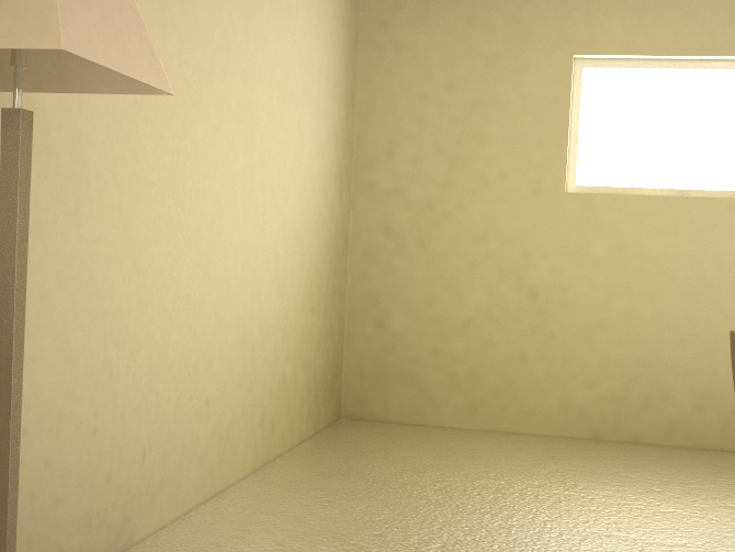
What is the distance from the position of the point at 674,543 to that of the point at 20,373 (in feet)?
8.93

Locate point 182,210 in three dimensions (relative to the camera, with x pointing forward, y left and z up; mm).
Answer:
(3764, 708, 252)

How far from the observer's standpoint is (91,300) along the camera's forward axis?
3114 mm

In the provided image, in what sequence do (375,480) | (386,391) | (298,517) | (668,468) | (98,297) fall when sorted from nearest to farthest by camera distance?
(98,297) → (298,517) → (375,480) → (668,468) → (386,391)

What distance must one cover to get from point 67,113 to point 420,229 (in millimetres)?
3533

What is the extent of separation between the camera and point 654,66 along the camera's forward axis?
5992mm

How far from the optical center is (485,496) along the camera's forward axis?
14.6 feet

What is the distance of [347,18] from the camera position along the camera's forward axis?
601 cm

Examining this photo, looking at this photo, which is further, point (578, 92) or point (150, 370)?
point (578, 92)

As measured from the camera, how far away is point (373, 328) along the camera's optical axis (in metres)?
6.31

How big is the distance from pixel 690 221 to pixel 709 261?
270mm

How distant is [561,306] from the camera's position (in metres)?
6.04

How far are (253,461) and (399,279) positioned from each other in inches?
76.2

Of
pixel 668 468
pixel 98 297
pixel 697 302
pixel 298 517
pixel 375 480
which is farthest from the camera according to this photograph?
pixel 697 302

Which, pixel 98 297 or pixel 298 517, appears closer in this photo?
pixel 98 297

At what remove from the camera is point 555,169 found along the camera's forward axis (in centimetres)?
604

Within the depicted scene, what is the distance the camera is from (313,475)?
4718 millimetres

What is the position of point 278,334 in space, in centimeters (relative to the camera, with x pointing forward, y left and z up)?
(499, 46, -30)

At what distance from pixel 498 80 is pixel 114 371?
11.9ft

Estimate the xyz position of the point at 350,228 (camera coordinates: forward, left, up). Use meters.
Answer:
(6.34, 0.11, 0.31)

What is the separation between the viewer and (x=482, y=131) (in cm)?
614

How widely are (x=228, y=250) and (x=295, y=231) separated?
3.19ft

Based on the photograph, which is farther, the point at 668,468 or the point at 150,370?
the point at 668,468
